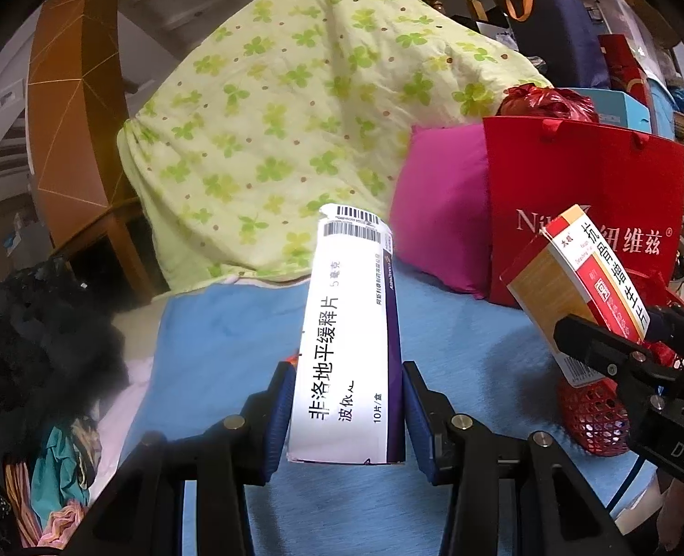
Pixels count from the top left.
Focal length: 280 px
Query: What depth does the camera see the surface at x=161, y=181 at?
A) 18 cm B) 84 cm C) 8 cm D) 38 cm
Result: B)
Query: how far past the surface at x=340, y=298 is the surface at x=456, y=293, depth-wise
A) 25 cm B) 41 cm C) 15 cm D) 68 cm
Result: B)
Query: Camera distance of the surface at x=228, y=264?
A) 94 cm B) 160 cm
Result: A)
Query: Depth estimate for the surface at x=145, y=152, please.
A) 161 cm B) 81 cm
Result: B)
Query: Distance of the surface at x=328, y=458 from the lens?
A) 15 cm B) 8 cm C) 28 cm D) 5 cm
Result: B)
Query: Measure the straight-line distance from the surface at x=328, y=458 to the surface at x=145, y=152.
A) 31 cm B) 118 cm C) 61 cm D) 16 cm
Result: B)
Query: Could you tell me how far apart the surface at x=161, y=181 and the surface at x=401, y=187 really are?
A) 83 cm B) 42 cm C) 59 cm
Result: A)
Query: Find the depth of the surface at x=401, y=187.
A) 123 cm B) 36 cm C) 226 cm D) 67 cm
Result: D)
